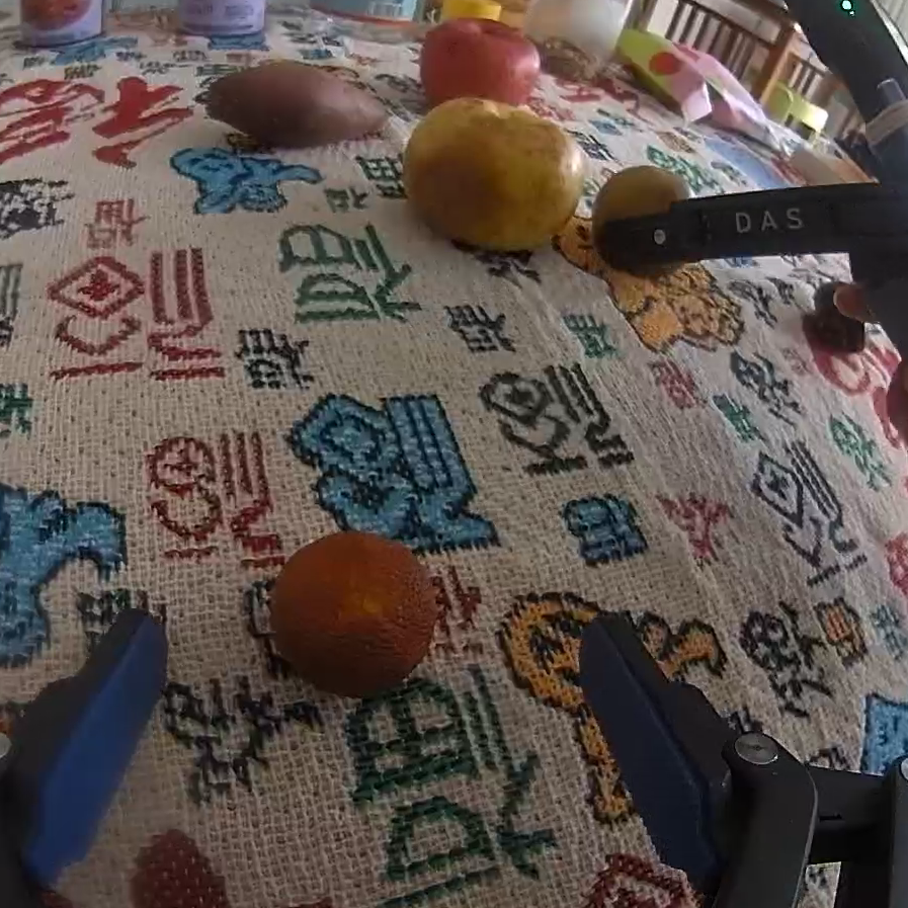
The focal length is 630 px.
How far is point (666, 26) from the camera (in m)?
1.725
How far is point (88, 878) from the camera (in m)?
0.086
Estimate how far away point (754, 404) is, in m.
0.205
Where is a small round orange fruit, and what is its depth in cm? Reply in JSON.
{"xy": [354, 602], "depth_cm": 10.4}
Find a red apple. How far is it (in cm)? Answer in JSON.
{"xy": [467, 59], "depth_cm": 27.6}
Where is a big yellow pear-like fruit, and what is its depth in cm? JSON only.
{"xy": [494, 177], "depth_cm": 19.2}
